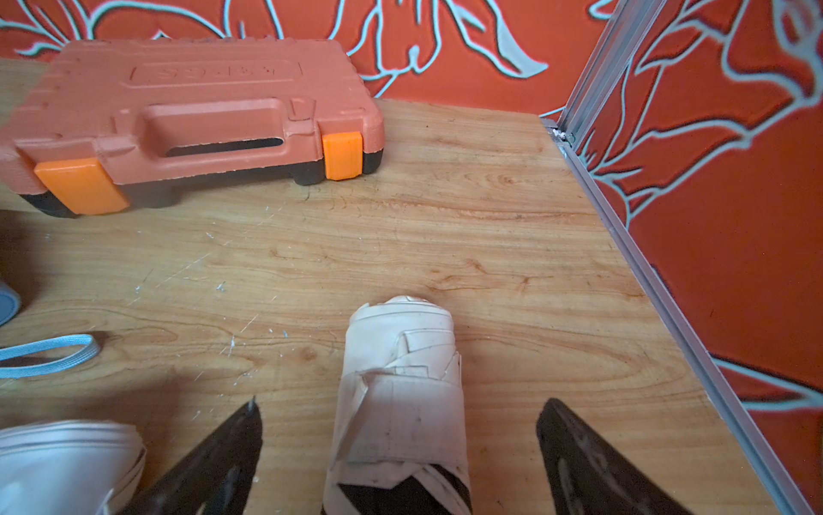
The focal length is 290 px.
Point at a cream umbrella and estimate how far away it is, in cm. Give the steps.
Position in the image: (397, 357)
Opposite edges: (337, 405), (464, 405)
Apparent span = 464 - 337 = 127 px
True span ≈ 5.7 cm
Distance from the camera = focal length · true span / apparent span = 290 · 5.7 / 127 = 13.0 cm
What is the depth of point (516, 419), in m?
0.167
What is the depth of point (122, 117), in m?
0.207
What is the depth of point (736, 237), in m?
0.251
